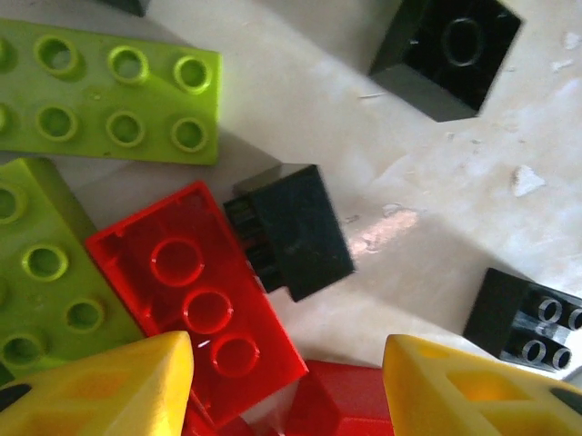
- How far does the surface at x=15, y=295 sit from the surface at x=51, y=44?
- 6.2cm.
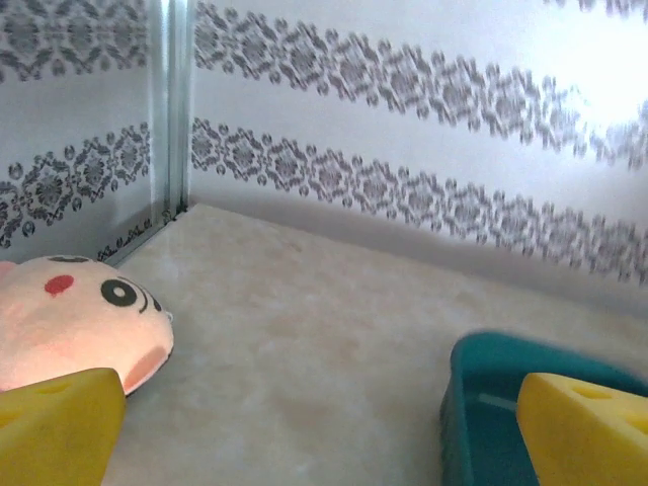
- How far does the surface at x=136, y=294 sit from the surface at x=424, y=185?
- 36.3cm.
